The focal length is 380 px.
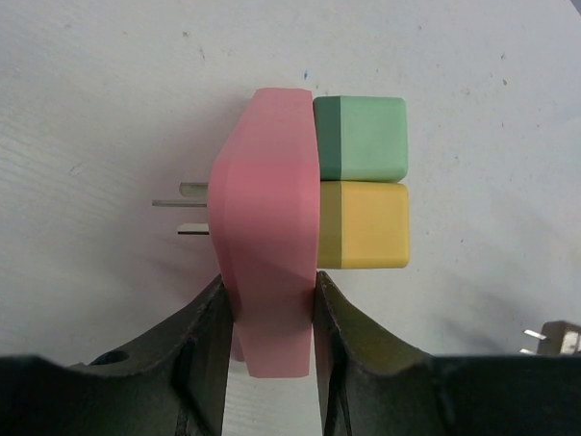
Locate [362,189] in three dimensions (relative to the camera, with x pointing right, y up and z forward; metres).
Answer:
(0.033, 0.013, 0.175)

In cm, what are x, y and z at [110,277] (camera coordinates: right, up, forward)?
(-8.3, -2.7, 17.2)

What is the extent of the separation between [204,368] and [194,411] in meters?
0.010

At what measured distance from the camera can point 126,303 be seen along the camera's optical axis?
0.571 ft

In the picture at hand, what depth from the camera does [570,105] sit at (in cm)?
44.8

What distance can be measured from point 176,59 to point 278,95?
0.062 meters

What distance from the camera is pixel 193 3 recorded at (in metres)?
0.206

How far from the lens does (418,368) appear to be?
3.9 cm

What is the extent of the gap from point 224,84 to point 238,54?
0.022m

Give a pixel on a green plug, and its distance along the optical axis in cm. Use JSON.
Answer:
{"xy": [361, 138], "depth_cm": 17.7}

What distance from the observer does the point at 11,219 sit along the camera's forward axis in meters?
0.155

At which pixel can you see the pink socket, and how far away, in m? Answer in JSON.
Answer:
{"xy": [265, 224], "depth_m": 0.101}

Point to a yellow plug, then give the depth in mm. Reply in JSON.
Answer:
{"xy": [361, 224], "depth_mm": 172}

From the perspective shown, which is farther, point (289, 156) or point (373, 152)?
point (373, 152)

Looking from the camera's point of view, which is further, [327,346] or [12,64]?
[12,64]

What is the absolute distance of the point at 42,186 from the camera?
162 mm

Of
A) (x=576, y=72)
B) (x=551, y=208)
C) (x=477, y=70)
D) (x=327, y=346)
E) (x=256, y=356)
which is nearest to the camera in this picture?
(x=327, y=346)

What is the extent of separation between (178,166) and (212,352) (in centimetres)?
11.9

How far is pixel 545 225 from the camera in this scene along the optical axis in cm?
38.7

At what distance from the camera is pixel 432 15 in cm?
31.8
